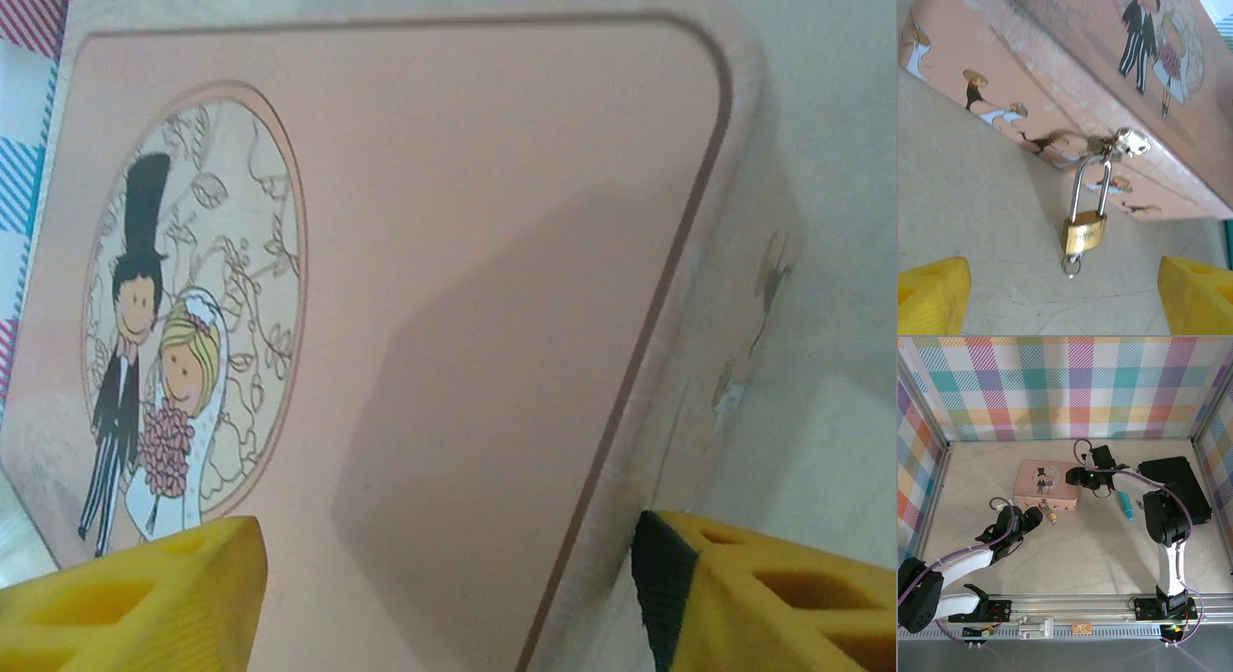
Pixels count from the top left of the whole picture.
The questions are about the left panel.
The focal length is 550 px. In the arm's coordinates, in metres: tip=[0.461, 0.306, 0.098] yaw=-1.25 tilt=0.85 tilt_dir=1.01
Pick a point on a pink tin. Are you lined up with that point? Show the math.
Pink tin: at (462, 280)
Spot straight below the gripper: (450, 545)
Gap right in the picture: about 0.008 m
Gap up in the picture: about 0.044 m
Picture right, in the arm's axes = (cos(yaw), sin(yaw)) = (cos(-1.25), sin(-1.25)) = (0.315, -0.949)
Picture up, in the arm's axes = (-sin(yaw), cos(yaw)) = (0.949, 0.315)
Move = gap right * picture right + gap up * picture up = 0.008 * (0.315, -0.949) + 0.044 * (0.949, 0.315) = (0.044, 0.006) m
New position = tip + move = (0.461, 0.306) + (0.044, 0.006) = (0.505, 0.312) m
Distance to move = sqrt(0.044^2 + 0.006^2) = 0.044 m
Lined up (within 0.02 m)? 0.044 >= 0.02, so no
